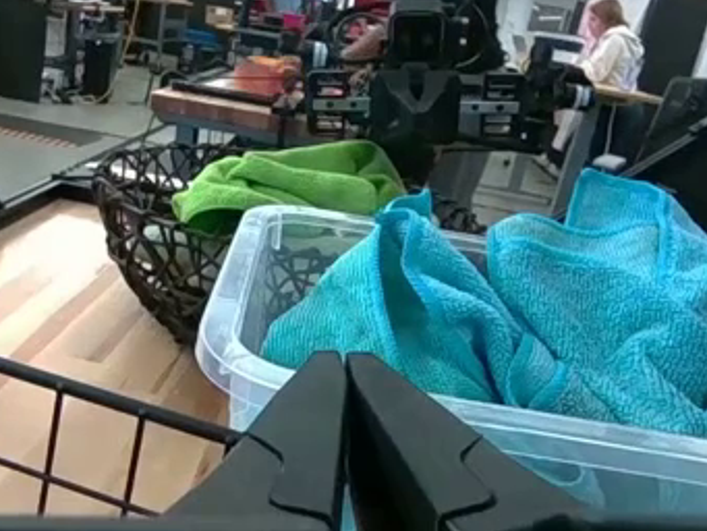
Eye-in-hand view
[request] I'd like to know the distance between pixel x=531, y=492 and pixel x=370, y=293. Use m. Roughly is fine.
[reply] Best guess: 0.19 m.
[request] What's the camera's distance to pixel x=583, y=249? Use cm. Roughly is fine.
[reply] Estimated at 33 cm.
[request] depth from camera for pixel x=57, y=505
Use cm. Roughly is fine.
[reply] It's roughly 32 cm from the lens.
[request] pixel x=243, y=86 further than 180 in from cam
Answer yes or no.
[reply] no
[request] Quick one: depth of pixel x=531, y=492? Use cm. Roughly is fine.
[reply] 6 cm or so.
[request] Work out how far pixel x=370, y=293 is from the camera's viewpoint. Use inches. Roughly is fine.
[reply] Roughly 10 in from the viewpoint.
